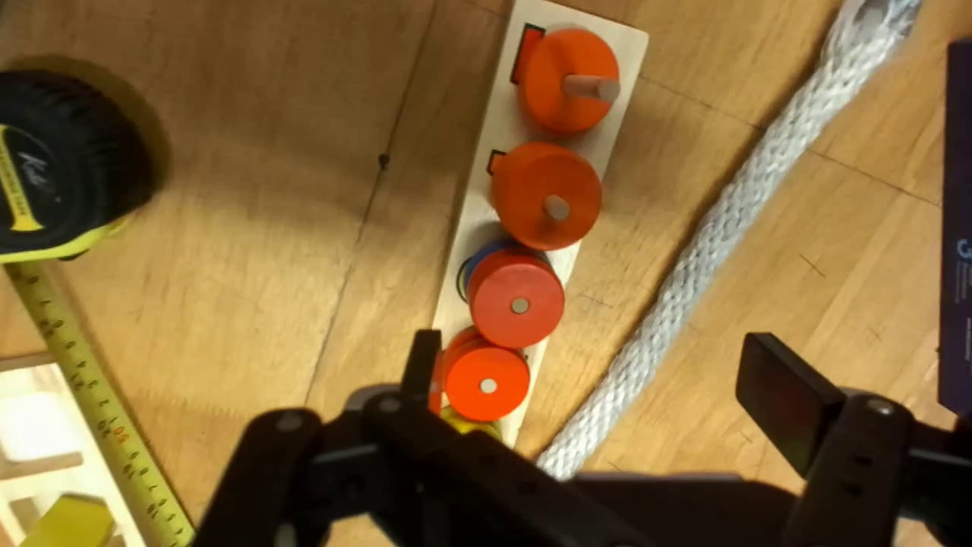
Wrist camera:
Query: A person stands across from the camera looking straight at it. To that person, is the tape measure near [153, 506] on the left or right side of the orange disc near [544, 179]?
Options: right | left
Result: right
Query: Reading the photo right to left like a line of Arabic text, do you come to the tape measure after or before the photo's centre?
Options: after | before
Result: after
